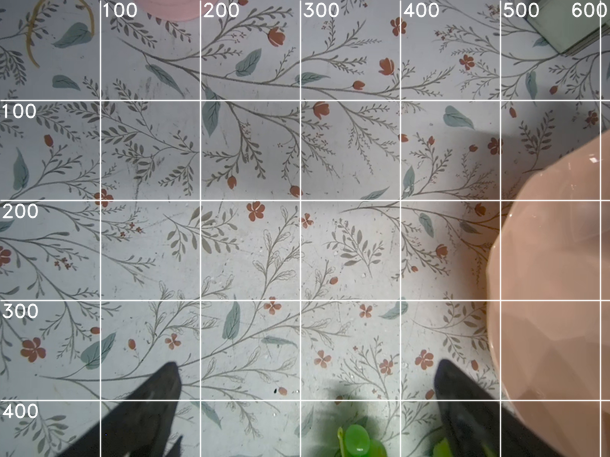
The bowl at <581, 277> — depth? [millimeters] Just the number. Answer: 240
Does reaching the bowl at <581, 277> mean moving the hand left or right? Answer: right
